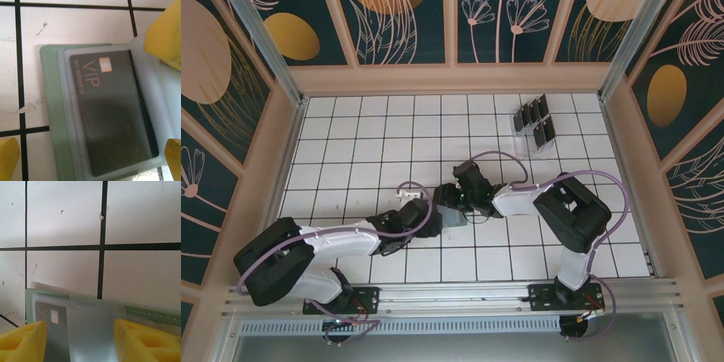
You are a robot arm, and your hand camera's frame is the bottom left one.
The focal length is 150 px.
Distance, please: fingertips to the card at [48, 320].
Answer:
0.048 m, roughly.
